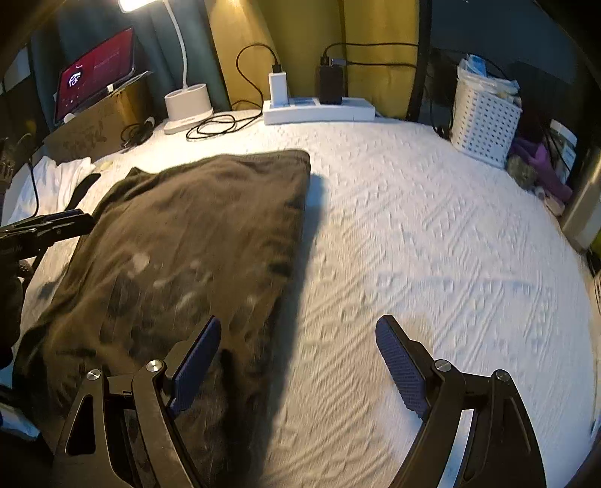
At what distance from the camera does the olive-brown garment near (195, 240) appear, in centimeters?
It's 15.5 centimeters away.
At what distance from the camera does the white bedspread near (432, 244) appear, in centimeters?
It's 16.9 centimeters away.
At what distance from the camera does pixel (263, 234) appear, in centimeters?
It's 15.7 centimeters away.
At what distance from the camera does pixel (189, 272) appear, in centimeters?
It's 14.0 centimeters away.
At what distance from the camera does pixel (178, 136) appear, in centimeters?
It's 34.2 centimeters away.
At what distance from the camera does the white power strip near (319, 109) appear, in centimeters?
It's 31.6 centimeters away.
